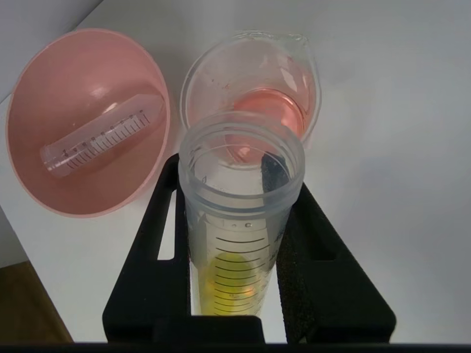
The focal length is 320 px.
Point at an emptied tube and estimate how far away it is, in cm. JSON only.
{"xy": [99, 136], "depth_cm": 27.9}
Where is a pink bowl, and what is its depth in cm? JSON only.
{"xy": [35, 161], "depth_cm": 28.2}
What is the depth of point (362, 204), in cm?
26.0
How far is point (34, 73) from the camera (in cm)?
27.0
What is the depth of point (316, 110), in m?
0.262
